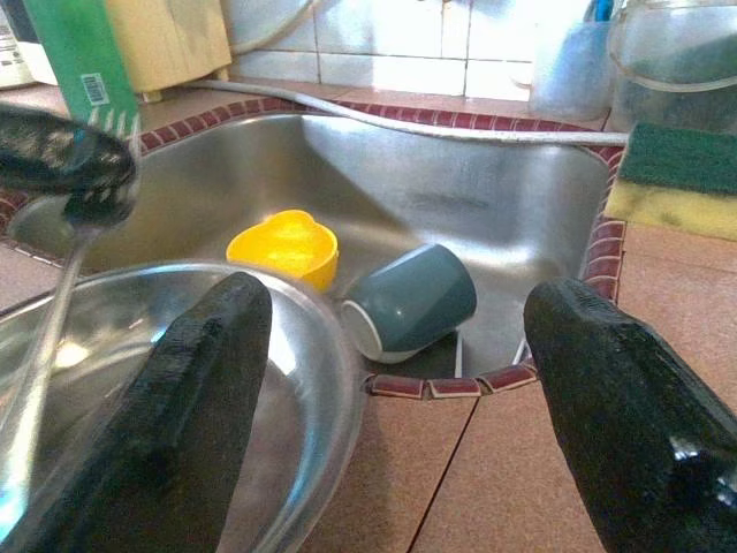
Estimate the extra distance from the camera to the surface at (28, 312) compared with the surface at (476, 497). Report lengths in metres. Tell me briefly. Just about 0.040 m.
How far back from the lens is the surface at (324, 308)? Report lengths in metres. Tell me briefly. Looks like 0.177 m.
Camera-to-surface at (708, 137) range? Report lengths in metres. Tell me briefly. It's 0.292 m away.
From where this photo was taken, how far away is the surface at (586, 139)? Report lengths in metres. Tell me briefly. The depth is 0.371 m.
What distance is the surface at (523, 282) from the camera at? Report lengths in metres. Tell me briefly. 0.455 m.
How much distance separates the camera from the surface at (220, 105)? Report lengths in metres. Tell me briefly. I'd estimate 0.533 m.
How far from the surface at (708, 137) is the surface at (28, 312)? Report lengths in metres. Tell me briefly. Best guess: 0.375 m.
